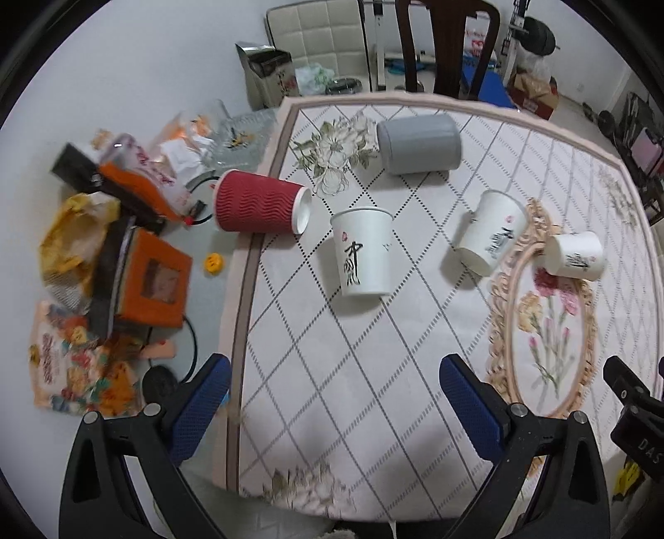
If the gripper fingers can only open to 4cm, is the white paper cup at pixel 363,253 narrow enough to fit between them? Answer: Nope
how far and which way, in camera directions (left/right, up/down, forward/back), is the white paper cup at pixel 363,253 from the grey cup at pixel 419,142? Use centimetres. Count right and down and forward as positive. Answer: -7.7, +14.5, -1.6
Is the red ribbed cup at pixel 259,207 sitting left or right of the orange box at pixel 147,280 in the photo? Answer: right
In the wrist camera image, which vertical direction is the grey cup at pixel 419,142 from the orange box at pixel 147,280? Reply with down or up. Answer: up
